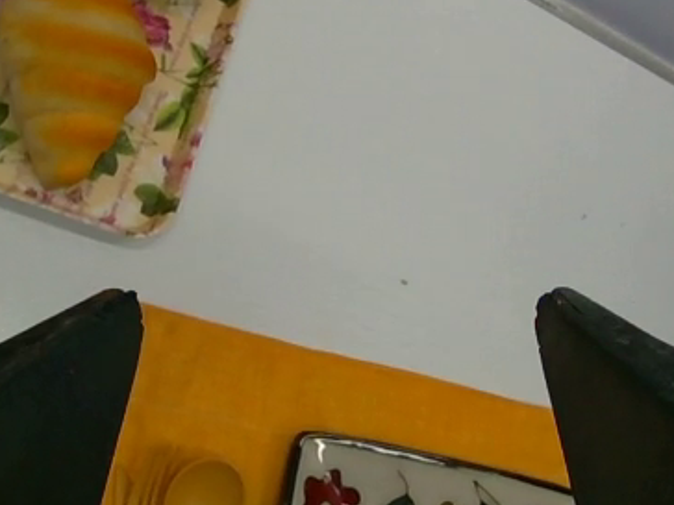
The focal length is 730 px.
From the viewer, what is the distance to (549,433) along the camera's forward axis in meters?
0.491

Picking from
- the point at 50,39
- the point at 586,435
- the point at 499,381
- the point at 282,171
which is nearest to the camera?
the point at 586,435

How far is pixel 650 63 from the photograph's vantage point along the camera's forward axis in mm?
698

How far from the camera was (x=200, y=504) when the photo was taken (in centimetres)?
37.1

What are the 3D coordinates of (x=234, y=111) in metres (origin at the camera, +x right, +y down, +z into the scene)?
(-0.064, -0.089, 0.456)

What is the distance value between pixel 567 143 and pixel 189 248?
1.128 feet

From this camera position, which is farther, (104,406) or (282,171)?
(282,171)

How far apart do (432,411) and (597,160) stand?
289 mm

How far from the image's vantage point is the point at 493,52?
0.589 metres

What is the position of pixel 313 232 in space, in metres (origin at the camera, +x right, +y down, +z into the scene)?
(-0.014, -0.013, 0.458)

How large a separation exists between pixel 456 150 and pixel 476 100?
0.180 ft

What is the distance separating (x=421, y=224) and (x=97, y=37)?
24.2 centimetres

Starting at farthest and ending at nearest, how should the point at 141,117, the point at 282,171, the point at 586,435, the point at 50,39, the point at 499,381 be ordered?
the point at 499,381
the point at 282,171
the point at 141,117
the point at 50,39
the point at 586,435

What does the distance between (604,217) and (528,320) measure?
136mm

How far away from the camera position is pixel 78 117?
0.367 meters

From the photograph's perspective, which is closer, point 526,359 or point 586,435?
point 586,435

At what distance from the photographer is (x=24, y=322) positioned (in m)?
0.366

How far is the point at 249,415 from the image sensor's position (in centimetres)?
39.7

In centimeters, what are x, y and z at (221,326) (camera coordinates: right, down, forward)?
(-6.4, 4.1, 40.7)

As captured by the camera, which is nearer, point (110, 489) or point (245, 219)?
point (110, 489)

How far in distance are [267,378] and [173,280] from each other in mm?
76

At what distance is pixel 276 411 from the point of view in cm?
40.5

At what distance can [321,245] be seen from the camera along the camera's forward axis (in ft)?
1.503
